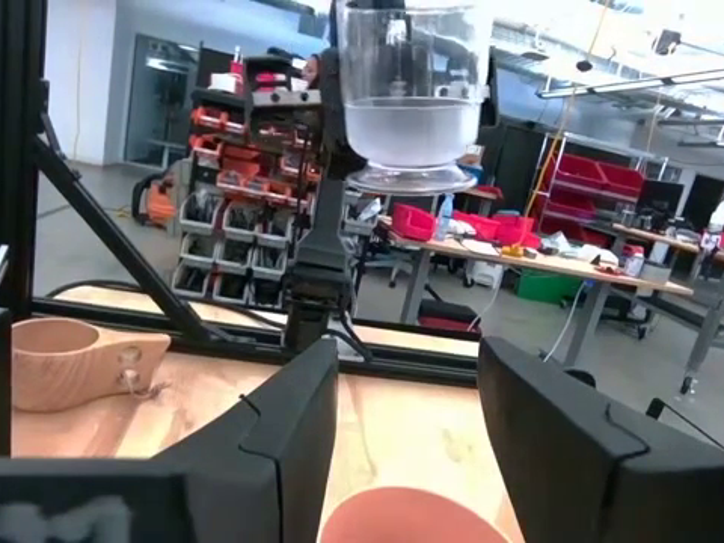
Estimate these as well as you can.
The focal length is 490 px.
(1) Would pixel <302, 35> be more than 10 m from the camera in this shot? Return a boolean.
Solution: false
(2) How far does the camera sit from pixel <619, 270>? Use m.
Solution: 2.61 m
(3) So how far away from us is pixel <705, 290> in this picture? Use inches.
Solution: 129 in
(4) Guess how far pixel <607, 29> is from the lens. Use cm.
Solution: 452 cm
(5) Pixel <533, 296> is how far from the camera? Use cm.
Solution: 426 cm
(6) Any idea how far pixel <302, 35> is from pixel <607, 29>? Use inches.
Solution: 115 in
